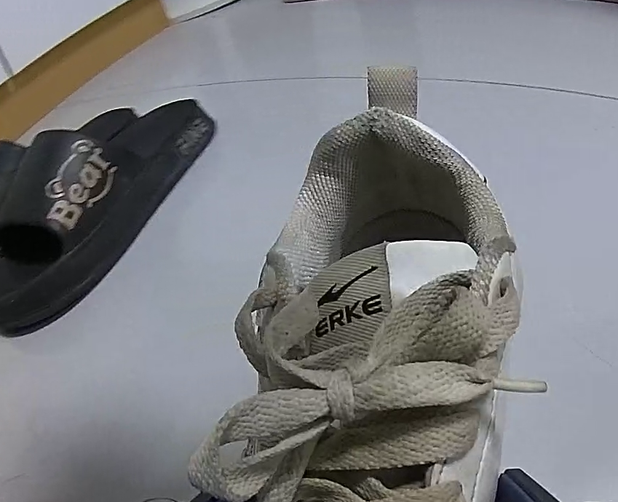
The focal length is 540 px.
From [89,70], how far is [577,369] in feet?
2.981

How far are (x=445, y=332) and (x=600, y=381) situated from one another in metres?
0.147

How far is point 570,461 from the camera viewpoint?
0.637 ft

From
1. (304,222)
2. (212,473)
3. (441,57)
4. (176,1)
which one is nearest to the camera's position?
(212,473)

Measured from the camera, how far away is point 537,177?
0.337 m

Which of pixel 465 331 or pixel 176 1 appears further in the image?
pixel 176 1

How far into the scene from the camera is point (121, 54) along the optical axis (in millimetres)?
918

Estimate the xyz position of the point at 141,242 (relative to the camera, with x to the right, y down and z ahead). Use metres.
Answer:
(-0.128, -0.010, 0.404)

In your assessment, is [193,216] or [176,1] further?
[176,1]

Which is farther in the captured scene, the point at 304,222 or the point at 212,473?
the point at 304,222

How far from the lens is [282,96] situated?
0.536 meters

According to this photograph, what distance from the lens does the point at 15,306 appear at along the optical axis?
13.89 inches

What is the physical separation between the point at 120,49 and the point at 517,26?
688mm

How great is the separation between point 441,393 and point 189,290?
25.6 cm

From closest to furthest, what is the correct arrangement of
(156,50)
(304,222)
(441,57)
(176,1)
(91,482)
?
(304,222)
(91,482)
(441,57)
(156,50)
(176,1)

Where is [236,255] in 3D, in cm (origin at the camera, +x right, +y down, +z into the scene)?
(-4.8, 0.2, 35.7)

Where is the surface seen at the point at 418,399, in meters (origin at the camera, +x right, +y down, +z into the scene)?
(0.023, 0.032, 0.111)

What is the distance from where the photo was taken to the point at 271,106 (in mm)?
522

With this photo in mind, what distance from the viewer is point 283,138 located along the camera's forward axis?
46.3 cm

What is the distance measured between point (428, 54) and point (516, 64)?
9.7cm

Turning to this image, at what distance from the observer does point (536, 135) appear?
375 millimetres

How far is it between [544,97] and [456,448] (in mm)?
388

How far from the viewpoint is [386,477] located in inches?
4.59
